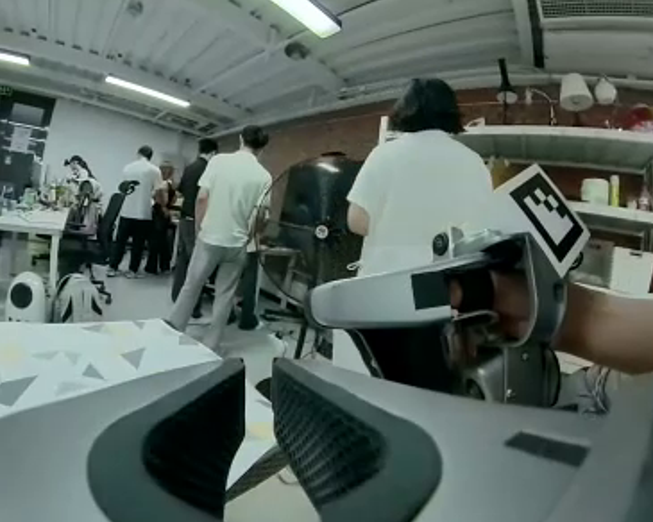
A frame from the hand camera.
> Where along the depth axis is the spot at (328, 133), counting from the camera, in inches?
125 inches
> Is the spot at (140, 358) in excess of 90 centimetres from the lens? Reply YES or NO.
NO
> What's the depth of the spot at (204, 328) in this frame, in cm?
232 centimetres
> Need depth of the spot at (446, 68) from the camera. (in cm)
244 centimetres
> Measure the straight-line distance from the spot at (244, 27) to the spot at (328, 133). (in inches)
63 inches
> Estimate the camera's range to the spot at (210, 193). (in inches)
65 inches
